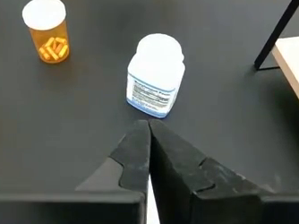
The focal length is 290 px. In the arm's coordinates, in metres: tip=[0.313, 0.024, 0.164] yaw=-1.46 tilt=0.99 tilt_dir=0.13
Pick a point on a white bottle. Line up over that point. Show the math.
White bottle: at (154, 75)
Where the gripper would land: (135, 223)
Gap right in the image ~ 0.018 m
Gap up in the image ~ 0.109 m
Image right, in the arm's axes = (cos(yaw), sin(yaw)) = (cos(-1.46), sin(-1.46)) = (0.111, -0.994)
Image up, in the arm's axes = (-sin(yaw), cos(yaw)) = (0.994, 0.111)
Move = gap right * image right + gap up * image up = 0.018 * (0.111, -0.994) + 0.109 * (0.994, 0.111) = (0.110, -0.006) m
Goal = tip + move = (0.313, 0.024) + (0.110, -0.006) = (0.423, 0.018) m
Length of the move = sqrt(0.110**2 + (-0.006)**2) = 0.110 m
Already lined up (within 0.02 m)? 0.110 >= 0.02, so no
